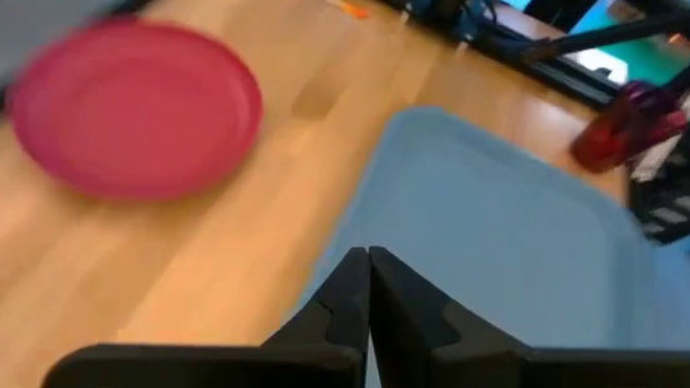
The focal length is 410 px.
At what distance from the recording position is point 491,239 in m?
0.503

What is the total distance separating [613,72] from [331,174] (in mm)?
611

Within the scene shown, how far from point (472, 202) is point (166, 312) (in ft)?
1.224

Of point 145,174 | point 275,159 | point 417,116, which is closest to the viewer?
point 145,174

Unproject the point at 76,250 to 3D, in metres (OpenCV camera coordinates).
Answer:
(-0.251, 0.053, 0.368)

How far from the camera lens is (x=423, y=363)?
2.42 inches

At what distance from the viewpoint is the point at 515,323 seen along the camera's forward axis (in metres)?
0.452

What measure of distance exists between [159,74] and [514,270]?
491mm

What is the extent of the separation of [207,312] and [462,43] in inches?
23.00

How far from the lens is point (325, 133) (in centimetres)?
52.0

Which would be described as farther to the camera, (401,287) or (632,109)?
(632,109)

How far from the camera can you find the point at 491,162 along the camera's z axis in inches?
22.47

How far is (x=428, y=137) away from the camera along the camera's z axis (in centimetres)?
56.3

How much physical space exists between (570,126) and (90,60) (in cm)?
68.8

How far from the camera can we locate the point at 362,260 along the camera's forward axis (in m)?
0.097

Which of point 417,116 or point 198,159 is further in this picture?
point 417,116

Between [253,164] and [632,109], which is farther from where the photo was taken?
[632,109]

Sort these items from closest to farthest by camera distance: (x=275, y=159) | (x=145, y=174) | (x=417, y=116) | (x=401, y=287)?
(x=401, y=287)
(x=145, y=174)
(x=275, y=159)
(x=417, y=116)

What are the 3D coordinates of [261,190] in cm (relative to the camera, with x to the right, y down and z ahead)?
(-9.3, -0.3, 45.4)

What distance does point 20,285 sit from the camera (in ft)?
1.119

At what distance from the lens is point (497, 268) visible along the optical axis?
48.4 cm

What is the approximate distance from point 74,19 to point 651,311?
194.5 centimetres

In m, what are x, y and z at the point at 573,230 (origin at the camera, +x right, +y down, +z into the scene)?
(0.298, 0.047, 0.548)
